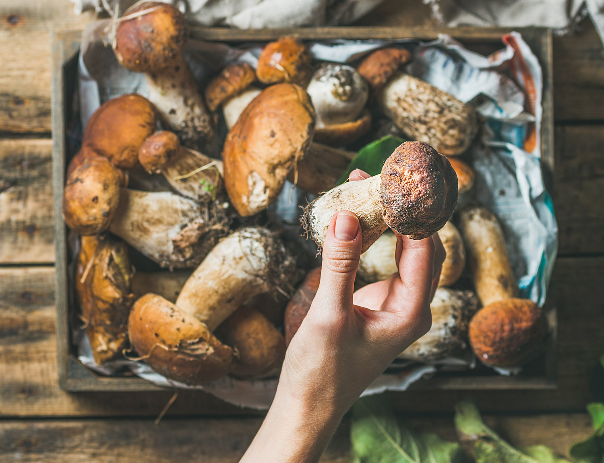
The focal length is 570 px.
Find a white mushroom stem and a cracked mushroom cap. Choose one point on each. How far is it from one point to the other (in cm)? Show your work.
White mushroom stem: at (235, 275), depth ≈ 55.2 cm
Cracked mushroom cap: at (267, 146), depth ≈ 49.9 cm
Gap across the image ≈ 12.2 cm
Depth gap = 55.2 - 49.9 = 5.3 cm
Total distance = √(gap across the image² + depth gap²) = √(12.2² + 5.3²) = 13.3 cm
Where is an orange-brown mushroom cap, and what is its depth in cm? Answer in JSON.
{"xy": [176, 342], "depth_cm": 53.4}
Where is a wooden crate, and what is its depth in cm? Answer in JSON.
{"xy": [59, 164], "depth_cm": 60.3}
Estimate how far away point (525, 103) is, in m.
0.631
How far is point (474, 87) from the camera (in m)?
0.631
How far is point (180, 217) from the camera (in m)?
0.577
